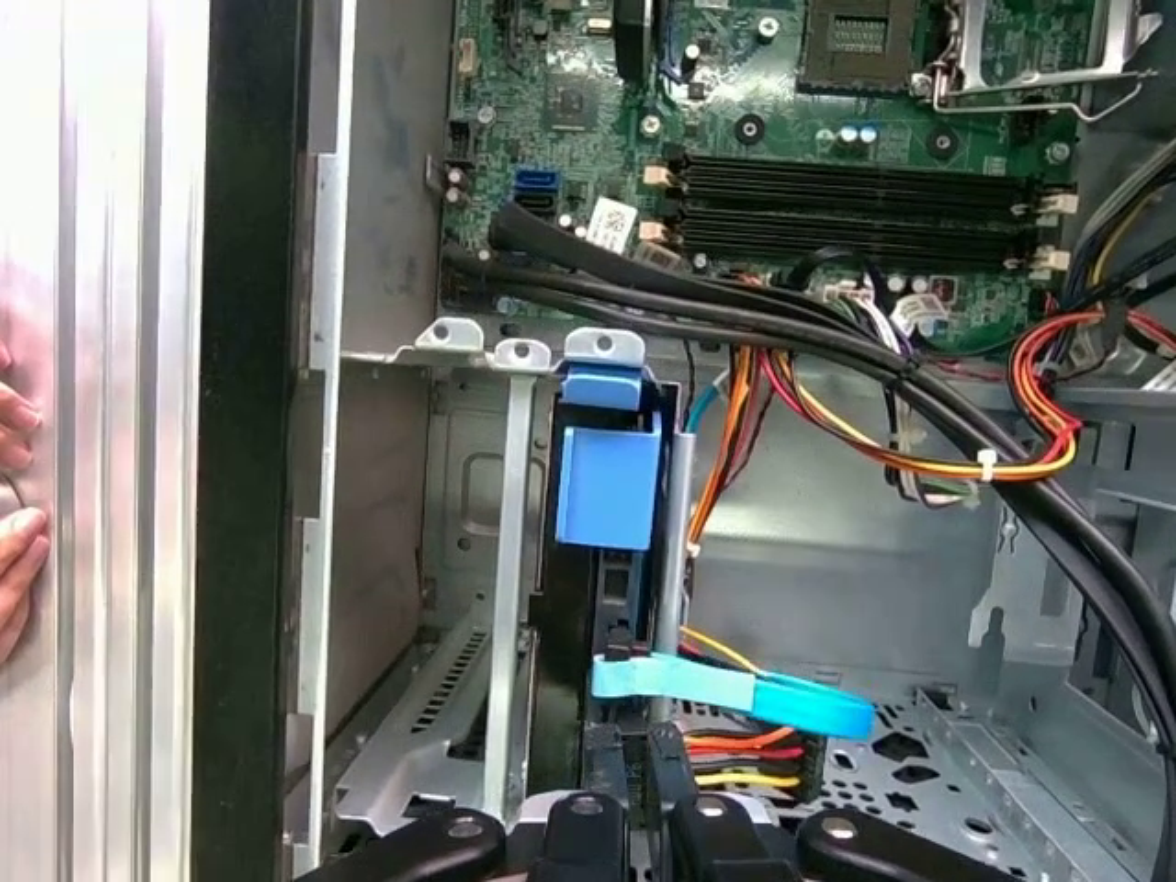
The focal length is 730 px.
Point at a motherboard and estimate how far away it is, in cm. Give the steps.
Location: (774, 136)
Endpoints: (449, 137), (1070, 183)
Span in pixels = √((1070 - 449)² + (183 - 137)²) = 623 px
Real span ≈ 23.9 cm
Depth = focal length × real span / span in pixels = 730 × 23.9 / 623 = 28.0 cm
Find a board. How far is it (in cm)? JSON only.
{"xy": [544, 105], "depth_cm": 29.0}
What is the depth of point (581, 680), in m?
0.171
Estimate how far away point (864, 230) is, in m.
0.283
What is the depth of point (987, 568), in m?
0.258
